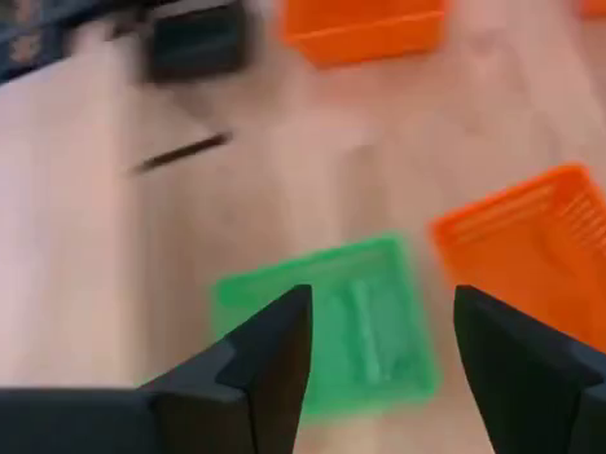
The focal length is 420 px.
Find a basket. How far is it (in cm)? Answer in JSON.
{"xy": [360, 322], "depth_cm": 32.7}
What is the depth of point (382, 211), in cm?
34.9
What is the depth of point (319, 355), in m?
0.331
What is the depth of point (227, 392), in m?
0.058
